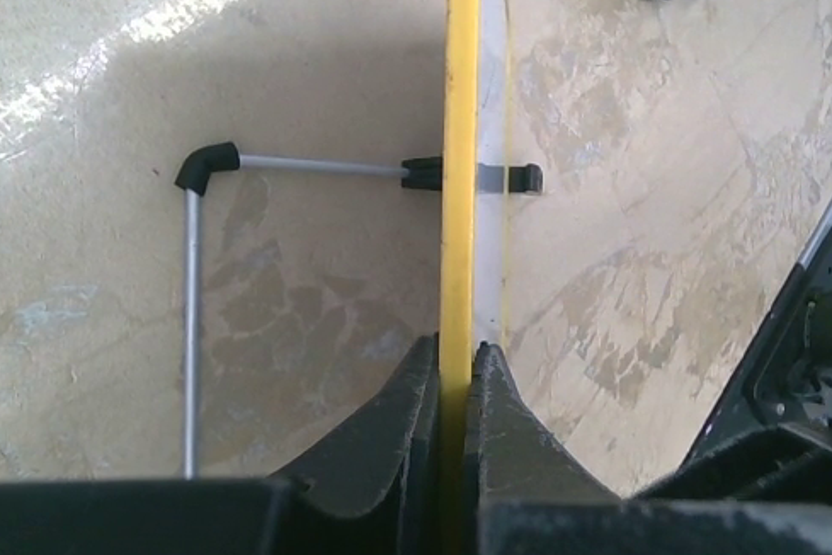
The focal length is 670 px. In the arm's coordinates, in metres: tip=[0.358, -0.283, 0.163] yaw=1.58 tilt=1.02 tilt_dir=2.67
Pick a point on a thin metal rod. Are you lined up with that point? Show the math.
Thin metal rod: at (191, 358)
Spot straight below the gripper: (245, 308)
Error right in the picture: about -0.020 m
Error up in the picture: about -0.018 m
Picture right, in the arm's axes = (cos(yaw), sin(yaw)) = (cos(1.58), sin(1.58)) = (-0.009, 1.000)
Picture up, in the arm's axes = (-sin(yaw), cos(yaw)) = (-1.000, -0.009)
Move = error right * picture right + error up * picture up = -0.020 * (-0.009, 1.000) + (-0.018) * (-1.000, -0.009) = (0.018, -0.020) m
New position = tip + move = (0.358, -0.283) + (0.018, -0.020) = (0.376, -0.303) m
Length of the move = sqrt(0.018^2 + (-0.020)^2) = 0.027 m
Lined up (within 0.02 m)? 0.027 >= 0.02, so no
